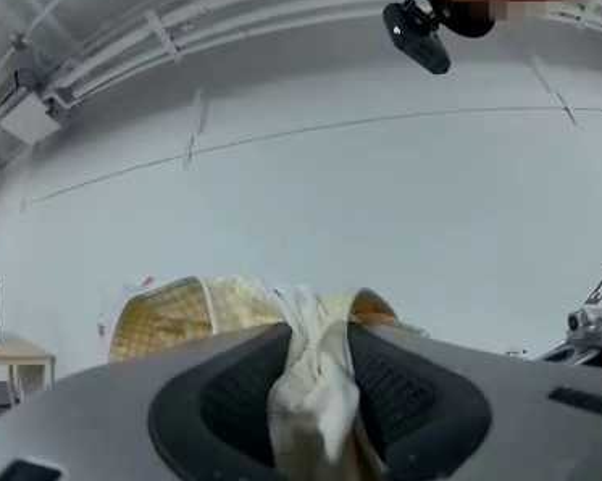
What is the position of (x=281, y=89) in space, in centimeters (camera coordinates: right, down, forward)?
(-13.7, -97.7, 140.3)

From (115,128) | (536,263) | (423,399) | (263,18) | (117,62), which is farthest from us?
(115,128)

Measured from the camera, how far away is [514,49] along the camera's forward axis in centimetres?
107.7

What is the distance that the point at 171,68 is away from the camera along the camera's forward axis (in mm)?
1808

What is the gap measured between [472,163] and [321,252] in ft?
2.848

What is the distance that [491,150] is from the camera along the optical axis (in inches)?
39.20

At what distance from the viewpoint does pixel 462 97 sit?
1.097m

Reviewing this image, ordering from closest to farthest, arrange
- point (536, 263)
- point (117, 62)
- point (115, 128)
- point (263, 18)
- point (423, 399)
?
point (423, 399) → point (536, 263) → point (263, 18) → point (117, 62) → point (115, 128)

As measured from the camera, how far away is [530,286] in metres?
0.836

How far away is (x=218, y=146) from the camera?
1384 millimetres

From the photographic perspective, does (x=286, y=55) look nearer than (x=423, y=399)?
No

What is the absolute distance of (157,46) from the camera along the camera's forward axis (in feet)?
3.878

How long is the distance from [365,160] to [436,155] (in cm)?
36.4

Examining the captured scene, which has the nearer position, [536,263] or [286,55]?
[536,263]

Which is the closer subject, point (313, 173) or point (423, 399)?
point (423, 399)

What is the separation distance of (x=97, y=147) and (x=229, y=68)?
140.0 cm

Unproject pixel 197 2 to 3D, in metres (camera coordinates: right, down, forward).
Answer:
(-0.607, -1.295, 0.928)

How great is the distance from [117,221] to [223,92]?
1.168 metres

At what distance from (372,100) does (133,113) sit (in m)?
1.993

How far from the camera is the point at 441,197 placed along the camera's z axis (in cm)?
101.7

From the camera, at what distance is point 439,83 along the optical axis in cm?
115.3

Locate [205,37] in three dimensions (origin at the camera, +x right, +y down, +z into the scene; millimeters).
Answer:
(-617, -1232, 1160)

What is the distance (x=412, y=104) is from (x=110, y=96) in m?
2.891
